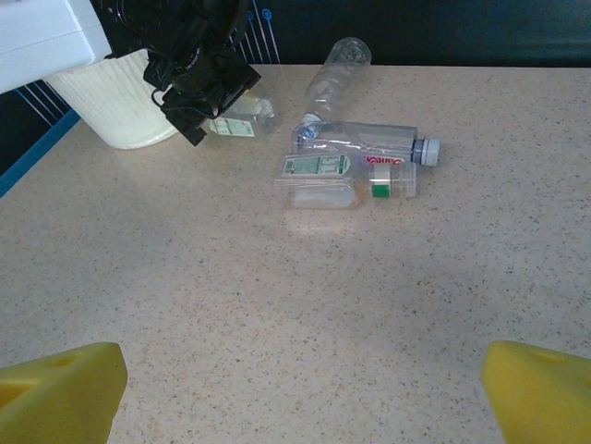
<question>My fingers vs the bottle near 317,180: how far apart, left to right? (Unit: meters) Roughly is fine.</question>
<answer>0.02 right</answer>
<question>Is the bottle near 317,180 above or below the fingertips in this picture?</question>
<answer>above</answer>
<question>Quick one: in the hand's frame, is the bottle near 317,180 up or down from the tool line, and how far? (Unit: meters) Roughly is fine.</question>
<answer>0.06 down</answer>
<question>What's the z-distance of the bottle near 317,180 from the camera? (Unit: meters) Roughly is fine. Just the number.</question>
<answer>0.41</answer>
